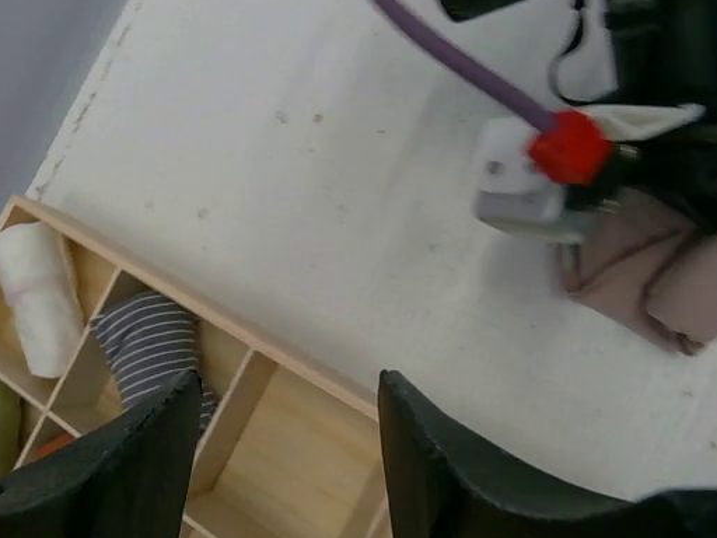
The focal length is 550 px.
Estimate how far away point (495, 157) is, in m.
0.21
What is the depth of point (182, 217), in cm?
40.4
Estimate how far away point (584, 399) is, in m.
0.31
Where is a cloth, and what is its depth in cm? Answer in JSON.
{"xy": [30, 255], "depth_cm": 37.3}
